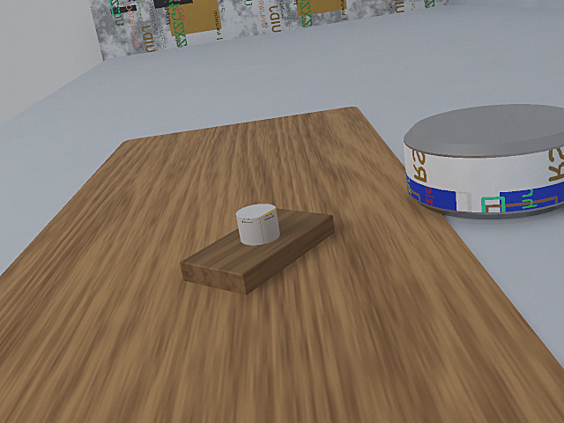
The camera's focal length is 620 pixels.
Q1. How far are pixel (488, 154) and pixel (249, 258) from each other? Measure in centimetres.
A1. 11

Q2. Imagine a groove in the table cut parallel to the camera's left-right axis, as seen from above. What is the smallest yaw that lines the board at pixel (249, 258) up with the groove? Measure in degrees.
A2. 53

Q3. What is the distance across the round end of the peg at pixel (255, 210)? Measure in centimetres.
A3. 2

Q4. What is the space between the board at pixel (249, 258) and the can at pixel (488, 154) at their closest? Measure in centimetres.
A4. 4

